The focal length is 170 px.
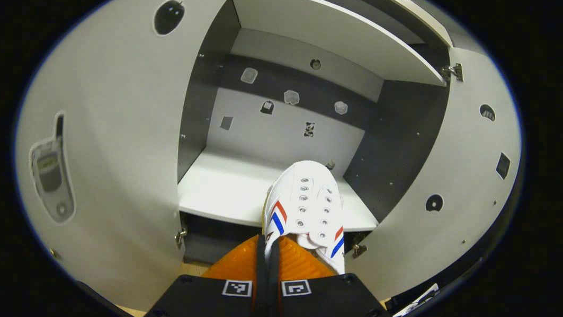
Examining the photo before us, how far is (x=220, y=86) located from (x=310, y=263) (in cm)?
29.4

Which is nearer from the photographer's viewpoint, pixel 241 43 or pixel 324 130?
pixel 241 43

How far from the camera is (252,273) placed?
0.231ft

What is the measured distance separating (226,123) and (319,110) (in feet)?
0.57

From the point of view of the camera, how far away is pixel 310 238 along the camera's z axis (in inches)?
4.67

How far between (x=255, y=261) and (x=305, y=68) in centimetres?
30.3

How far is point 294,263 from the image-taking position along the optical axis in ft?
0.27

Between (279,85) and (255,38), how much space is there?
0.348 ft

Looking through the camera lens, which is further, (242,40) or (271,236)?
(242,40)

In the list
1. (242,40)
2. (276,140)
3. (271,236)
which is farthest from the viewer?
(276,140)

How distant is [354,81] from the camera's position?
272 millimetres

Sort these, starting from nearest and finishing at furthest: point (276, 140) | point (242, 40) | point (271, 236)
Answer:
point (271, 236), point (242, 40), point (276, 140)

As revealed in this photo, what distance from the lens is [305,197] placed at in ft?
0.50

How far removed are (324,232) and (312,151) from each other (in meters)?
0.24

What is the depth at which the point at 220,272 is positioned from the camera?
6.8 centimetres

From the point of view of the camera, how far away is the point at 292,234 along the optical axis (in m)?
0.12

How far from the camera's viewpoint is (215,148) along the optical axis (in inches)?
12.21

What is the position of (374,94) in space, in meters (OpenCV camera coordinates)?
(0.195, -0.149, 0.289)

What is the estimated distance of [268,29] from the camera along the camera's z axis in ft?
0.66

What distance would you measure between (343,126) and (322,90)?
94 mm

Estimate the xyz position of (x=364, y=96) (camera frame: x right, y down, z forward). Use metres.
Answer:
(0.169, -0.140, 0.290)

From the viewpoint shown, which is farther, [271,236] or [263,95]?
[263,95]

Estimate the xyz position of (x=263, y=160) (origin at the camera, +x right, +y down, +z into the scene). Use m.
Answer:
(-0.036, 0.004, 0.337)
